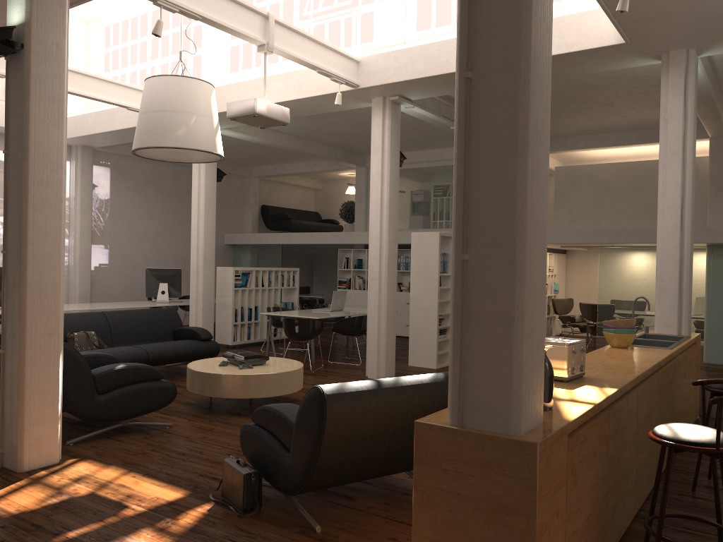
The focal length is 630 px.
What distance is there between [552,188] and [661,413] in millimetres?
14619

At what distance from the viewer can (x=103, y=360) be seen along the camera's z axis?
802 centimetres

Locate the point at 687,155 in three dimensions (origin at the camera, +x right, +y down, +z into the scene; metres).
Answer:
(4.37, -1.55, 8.39)

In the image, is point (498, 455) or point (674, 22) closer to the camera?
point (498, 455)

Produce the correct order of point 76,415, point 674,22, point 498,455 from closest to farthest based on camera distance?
point 498,455, point 76,415, point 674,22

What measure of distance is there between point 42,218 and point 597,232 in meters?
11.9

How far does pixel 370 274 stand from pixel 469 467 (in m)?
8.01

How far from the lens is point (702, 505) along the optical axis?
5402 mm

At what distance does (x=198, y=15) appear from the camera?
7635mm

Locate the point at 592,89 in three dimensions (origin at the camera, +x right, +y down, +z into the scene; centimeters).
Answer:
(425, -333, 1151)

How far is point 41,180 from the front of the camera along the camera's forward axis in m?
5.93

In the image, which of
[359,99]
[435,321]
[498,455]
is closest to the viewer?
[498,455]

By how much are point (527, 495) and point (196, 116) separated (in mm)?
7744

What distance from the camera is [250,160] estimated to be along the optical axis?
66.4 feet

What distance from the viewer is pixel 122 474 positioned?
5863 millimetres

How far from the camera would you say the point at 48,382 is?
237 inches

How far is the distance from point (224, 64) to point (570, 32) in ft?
22.6

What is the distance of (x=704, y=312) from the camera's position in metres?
13.4

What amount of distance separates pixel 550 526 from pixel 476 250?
146cm

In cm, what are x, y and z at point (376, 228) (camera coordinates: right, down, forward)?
(27, -76, 1110)

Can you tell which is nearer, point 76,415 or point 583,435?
point 583,435

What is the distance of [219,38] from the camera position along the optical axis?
549 inches
